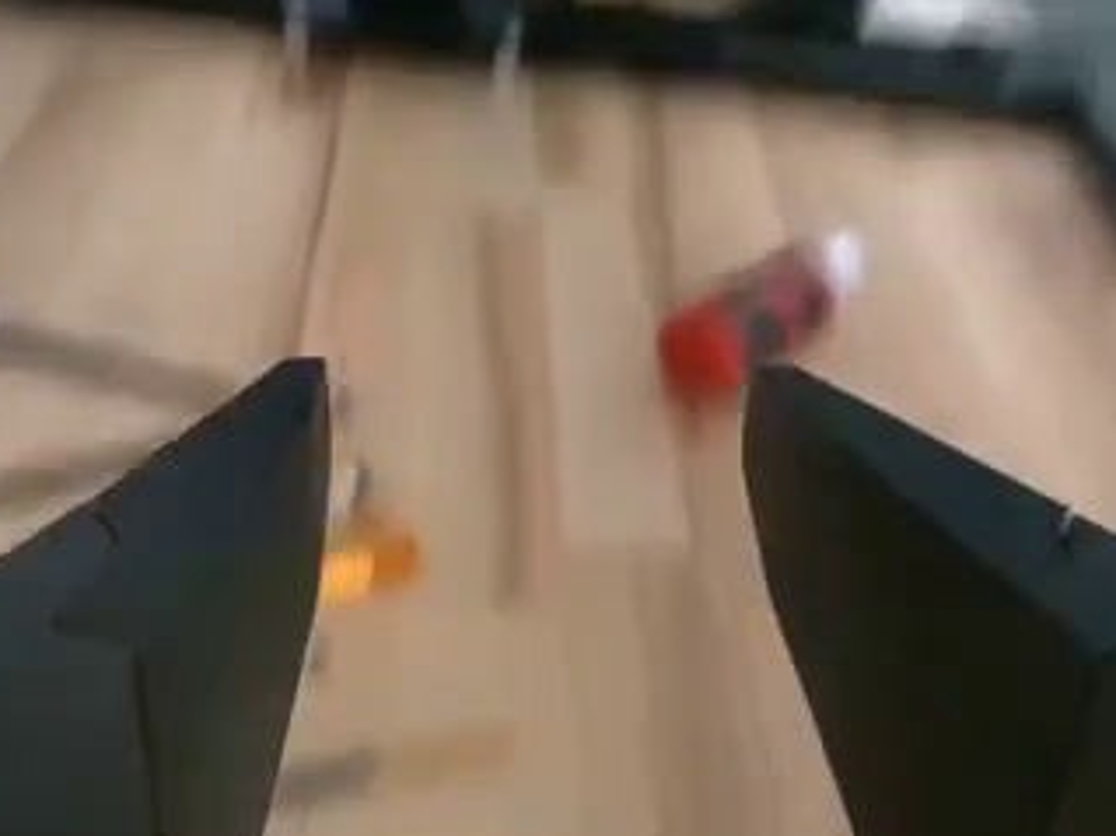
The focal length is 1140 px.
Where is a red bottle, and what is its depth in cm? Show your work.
Location: (774, 302)
Edge pixels: (738, 270), (790, 349)
Size in pixels = sqrt((790 - 738)^2 + (349 - 270)^2) = 95 px
Physical size ≈ 3.5 cm
Distance = focal length * physical size / size in pixels = 1140 * 3.5 / 95 = 42.0 cm
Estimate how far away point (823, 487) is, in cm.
8.7
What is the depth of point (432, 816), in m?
0.287
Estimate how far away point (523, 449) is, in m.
0.387
